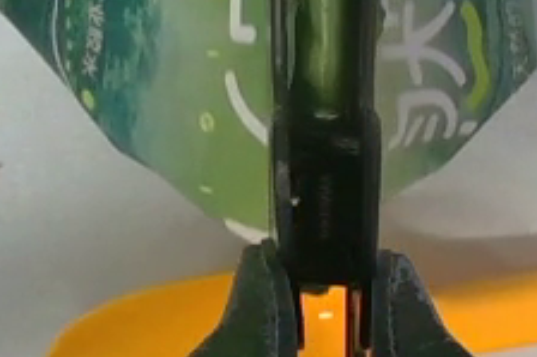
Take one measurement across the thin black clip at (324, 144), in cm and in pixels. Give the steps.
True size ≈ 1.6 cm
Edges: (272, 144), (379, 144)
Apparent size = 379 - 272 = 107 px
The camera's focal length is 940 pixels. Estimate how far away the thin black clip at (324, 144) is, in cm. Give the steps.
Depth = focal length · true size / apparent size = 940 · 1.6 / 107 = 14.1 cm
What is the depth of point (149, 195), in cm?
32.9
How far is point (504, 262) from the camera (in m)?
0.347
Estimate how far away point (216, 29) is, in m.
0.184
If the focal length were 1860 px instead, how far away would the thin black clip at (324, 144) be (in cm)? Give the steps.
Depth = focal length · true size / apparent size = 1860 · 1.6 / 107 = 27.8 cm
